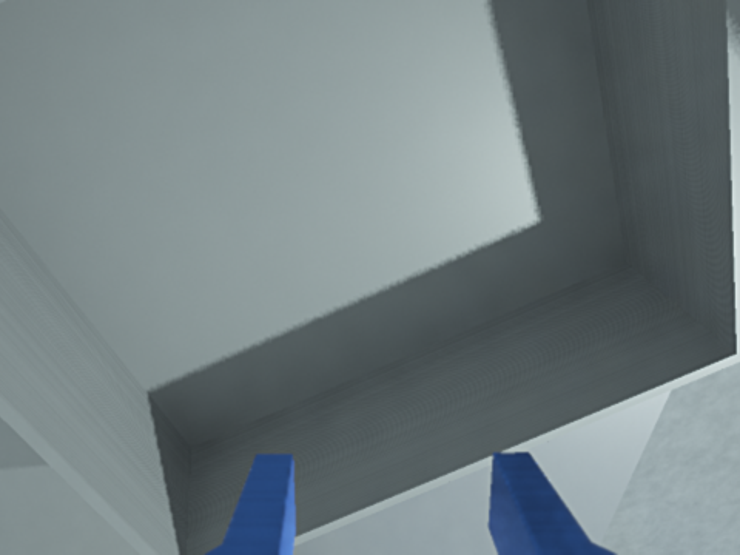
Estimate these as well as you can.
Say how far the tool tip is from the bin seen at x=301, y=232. around 18.1 cm
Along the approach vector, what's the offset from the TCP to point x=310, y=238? around 18.0 cm
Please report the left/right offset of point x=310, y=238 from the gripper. left 2.5 cm
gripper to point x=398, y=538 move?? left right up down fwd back right 3.1 cm / down 21.5 cm / forward 25.7 cm
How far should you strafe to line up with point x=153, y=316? left 10.4 cm
